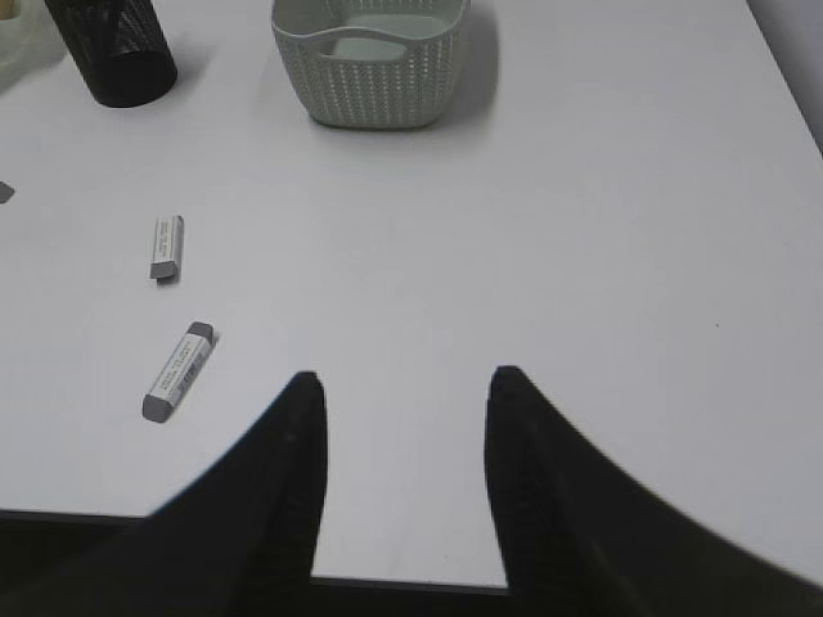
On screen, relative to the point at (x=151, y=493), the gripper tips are higher.
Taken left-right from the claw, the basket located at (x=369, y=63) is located 0.8 inches left.
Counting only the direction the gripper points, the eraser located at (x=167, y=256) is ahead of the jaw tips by 12.1 inches.
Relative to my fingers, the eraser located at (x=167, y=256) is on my left.
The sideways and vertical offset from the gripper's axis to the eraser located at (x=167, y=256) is 6.3 inches left and 3.5 inches down.
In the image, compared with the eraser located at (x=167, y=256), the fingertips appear lower.
